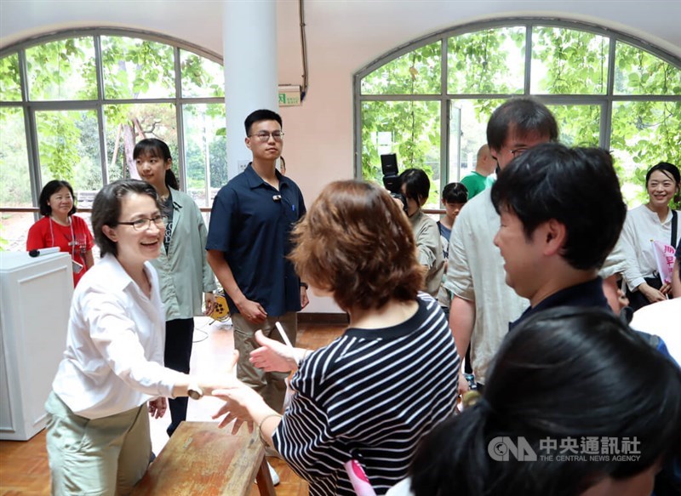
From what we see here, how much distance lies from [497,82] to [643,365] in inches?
202

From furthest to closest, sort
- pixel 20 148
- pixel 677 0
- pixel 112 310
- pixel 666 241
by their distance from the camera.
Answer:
1. pixel 20 148
2. pixel 677 0
3. pixel 666 241
4. pixel 112 310

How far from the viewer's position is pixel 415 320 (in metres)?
1.03

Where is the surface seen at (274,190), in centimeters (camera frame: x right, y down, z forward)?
(-31, -27, 248)

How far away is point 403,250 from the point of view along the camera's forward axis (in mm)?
1066

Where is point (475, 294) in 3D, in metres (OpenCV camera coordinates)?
(0.43, 0.15, 1.66)

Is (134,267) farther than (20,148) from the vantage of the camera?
No

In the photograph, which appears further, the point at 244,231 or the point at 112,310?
the point at 244,231

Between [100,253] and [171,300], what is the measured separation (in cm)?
90

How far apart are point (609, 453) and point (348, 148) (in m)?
4.67

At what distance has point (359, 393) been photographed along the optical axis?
35.9 inches

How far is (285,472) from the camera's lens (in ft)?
8.52

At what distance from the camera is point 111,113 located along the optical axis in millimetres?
5723

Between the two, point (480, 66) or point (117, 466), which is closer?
point (117, 466)

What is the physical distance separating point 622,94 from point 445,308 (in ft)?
12.3

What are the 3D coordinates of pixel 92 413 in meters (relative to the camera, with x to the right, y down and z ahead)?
(-0.73, 0.49, 1.54)

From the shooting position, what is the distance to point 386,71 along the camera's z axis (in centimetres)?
521

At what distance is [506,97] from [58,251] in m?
4.25

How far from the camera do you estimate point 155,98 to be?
5.61 meters

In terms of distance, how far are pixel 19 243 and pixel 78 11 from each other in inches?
108

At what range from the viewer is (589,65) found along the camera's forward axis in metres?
5.11

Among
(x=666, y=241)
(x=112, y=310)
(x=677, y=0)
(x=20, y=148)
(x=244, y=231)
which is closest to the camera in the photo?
(x=112, y=310)

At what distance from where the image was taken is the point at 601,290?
0.93 meters
